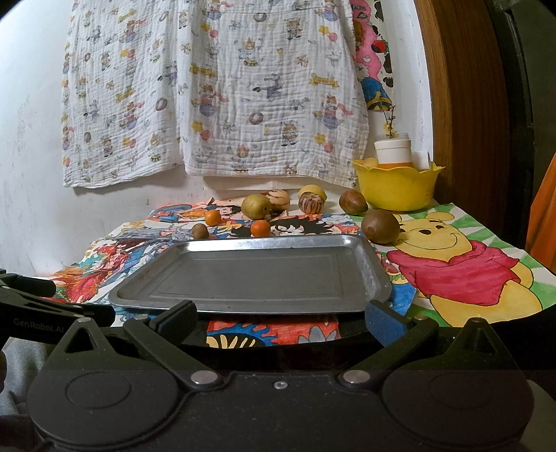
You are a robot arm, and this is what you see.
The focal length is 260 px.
In this image, the depth of the printed muslin cloth at (x=215, y=87) is roughly 561 mm.
The depth of the striped pale fruit at (x=278, y=198) is 577 mm.
distance from the brown-red fruit at (x=353, y=202) to the printed muslin cloth at (x=215, y=87) is roughly 439 mm
By my estimate, the Winnie-the-Pooh drawing at (x=462, y=264) is 290 mm from the camera.
